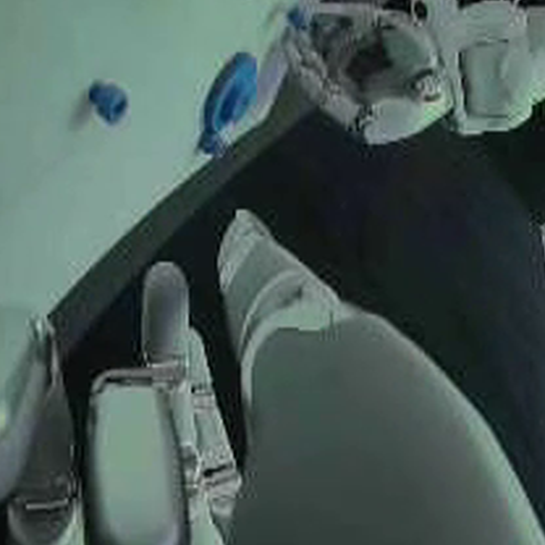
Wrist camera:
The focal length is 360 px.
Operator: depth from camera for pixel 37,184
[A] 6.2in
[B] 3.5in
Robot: [A] 6.2in
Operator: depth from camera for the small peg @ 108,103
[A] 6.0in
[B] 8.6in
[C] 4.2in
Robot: [A] 6.0in
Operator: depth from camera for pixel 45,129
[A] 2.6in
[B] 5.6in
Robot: [B] 5.6in
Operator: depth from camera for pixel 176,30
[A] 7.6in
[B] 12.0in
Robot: [A] 7.6in
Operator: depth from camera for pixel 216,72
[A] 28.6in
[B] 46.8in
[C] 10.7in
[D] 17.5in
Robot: [C] 10.7in
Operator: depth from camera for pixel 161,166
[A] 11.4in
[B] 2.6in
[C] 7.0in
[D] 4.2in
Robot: [A] 11.4in
